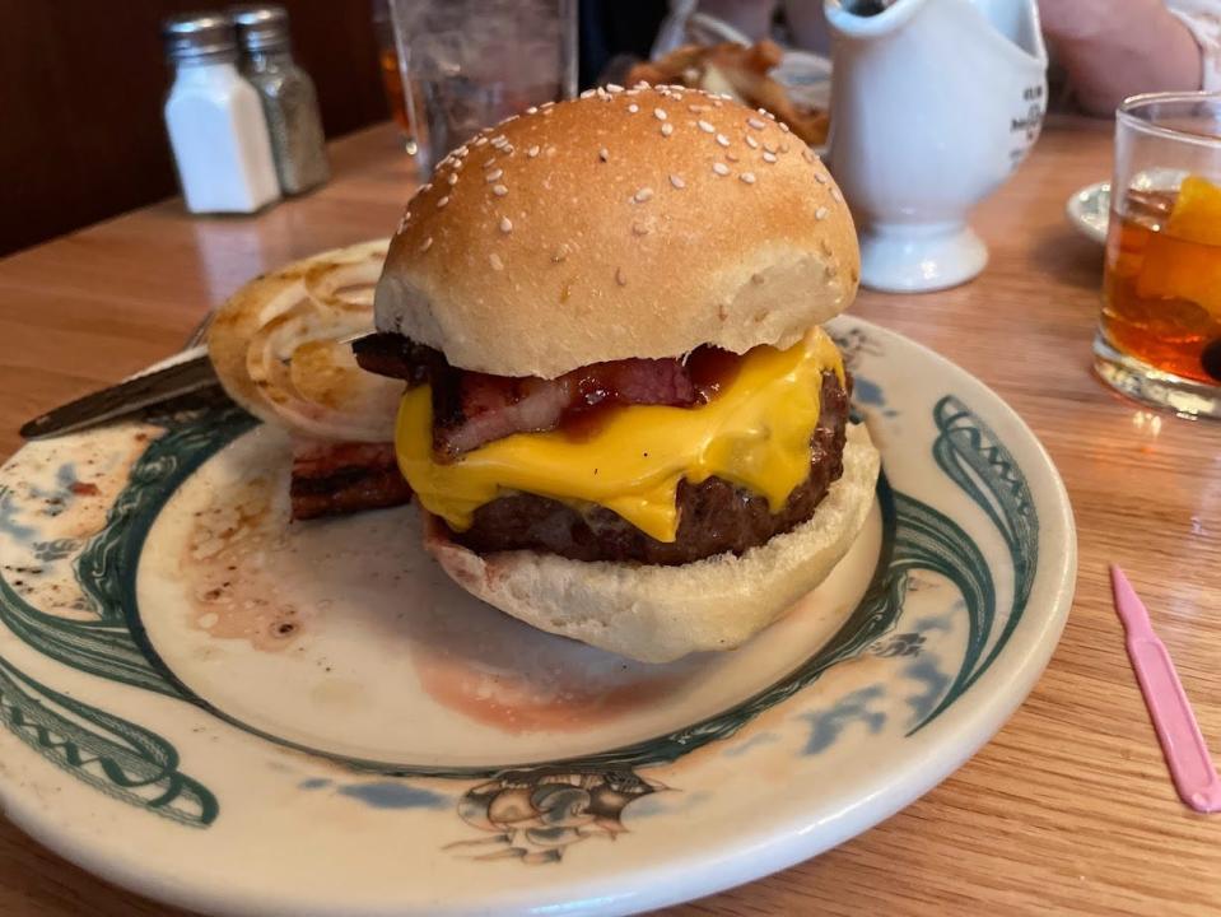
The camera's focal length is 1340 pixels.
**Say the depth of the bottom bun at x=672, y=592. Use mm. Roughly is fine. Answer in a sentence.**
In camera coordinates, the bottom bun at x=672, y=592 has a depth of 304 millimeters.

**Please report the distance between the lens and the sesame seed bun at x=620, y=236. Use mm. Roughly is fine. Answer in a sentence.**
From the lens, the sesame seed bun at x=620, y=236 is about 301 millimeters away.

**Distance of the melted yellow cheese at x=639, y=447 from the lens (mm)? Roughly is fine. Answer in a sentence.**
The melted yellow cheese at x=639, y=447 is at a depth of 305 millimeters.

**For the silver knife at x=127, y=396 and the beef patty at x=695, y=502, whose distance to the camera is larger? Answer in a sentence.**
Ranking the silver knife at x=127, y=396 and the beef patty at x=695, y=502 by depth, the farther comes out as the silver knife.

